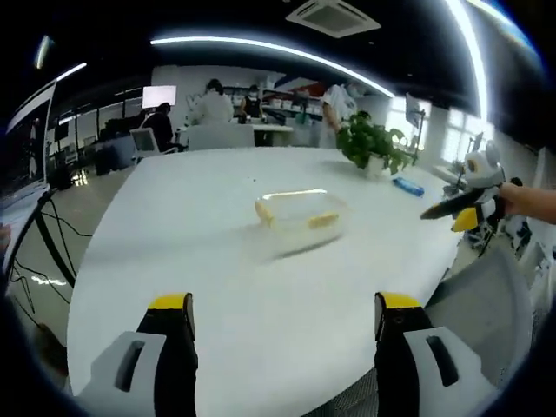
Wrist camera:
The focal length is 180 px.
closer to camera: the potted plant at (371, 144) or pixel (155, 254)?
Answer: Pixel (155, 254), by the look of it.
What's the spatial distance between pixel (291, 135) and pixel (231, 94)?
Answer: That's roughly 2.389 m.
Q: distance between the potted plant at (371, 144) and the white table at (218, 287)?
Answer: It comes to 0.784 m.
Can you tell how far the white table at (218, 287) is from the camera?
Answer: 0.239 m.
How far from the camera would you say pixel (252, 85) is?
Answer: About 3.965 m from the camera.
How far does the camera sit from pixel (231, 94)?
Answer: Around 4.187 m.
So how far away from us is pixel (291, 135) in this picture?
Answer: About 3.491 m from the camera.
